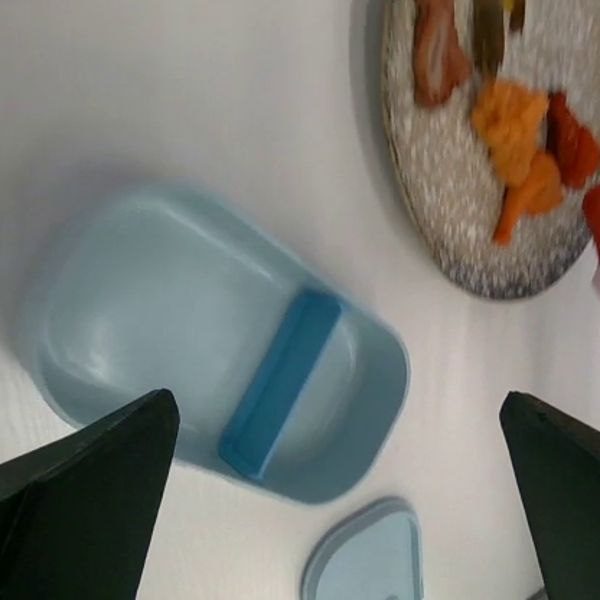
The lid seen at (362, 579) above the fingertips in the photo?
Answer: no
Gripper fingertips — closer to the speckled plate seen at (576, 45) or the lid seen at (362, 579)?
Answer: lid
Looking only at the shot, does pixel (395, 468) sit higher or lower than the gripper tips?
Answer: lower
